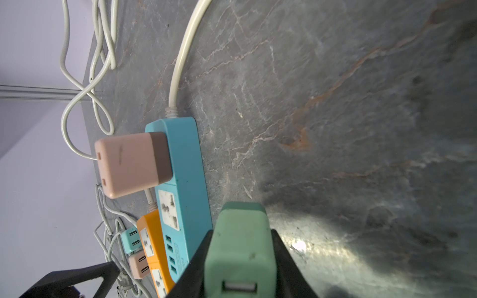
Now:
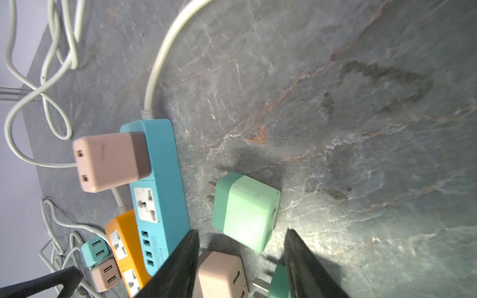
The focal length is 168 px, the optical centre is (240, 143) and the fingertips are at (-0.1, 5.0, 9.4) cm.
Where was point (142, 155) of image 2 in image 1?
[163, 158]
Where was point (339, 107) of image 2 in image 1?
[442, 100]
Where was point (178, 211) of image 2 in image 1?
[202, 219]
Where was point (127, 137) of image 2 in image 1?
[147, 139]
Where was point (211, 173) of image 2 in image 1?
[237, 181]
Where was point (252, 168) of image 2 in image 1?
[288, 182]
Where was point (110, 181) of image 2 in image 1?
[128, 186]
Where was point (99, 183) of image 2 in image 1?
[116, 189]
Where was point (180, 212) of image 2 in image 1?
[204, 220]
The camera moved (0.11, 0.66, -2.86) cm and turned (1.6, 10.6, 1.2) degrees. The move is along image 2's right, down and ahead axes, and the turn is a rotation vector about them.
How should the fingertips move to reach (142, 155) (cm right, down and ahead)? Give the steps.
Same point in image 1: (163, 158)
Lens distortion: small
With the camera's turn undone = (163, 158) rotated by (-1.6, -10.6, -1.2) degrees = (121, 167)
Disparity in x = 121 - 142 = -21 px
Pixels from centre = 121 - 240 = -119 px
Depth = (focal length · move right - pixels from centre · move ahead) / disparity = (168 · 0.11 - (-119) · (-2.86)) / (-21) = (18.48 - 340.34) / (-21) = -321.86 / (-21) = 15.3 cm
Right of the camera = (x - centre x) · depth / focal length = (142 - 240) · 15.3 / 168 = -8.9 cm
Down from the camera = (y - centre y) · depth / focal length = (155 - 143) · 15.3 / 168 = 1.1 cm
From the fingertips = (right, down, depth) - fingertips = (-8.9, 1.1, 15.3) - (-0.1, 5.0, 9.4) = (-8.8, -3.9, 5.9) cm
Would closing now pinch that exact spot? no
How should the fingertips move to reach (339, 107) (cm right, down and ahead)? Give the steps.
Same point in image 1: (442, 100)
Lens distortion: small
With the camera's turn undone = (442, 100) rotated by (-1.6, -10.6, -1.2) degrees = (378, 109)
Disparity in x = 378 - 339 = 39 px
Pixels from centre = 378 - 240 = 138 px
Depth = (focal length · move right - pixels from centre · move ahead) / disparity = (168 · 0.11 - 138 · (-2.86)) / 39 = (18.48 - (-394.68)) / 39 = 413.16 / 39 = 10.6 cm
Right of the camera ≈ 6.2 cm
Down from the camera ≈ -2.1 cm
From the fingertips = (right, down, depth) - fingertips = (6.2, -2.1, 10.6) - (-0.1, 5.0, 9.4) = (6.3, -7.1, 1.2) cm
Would closing now pinch that exact spot? no
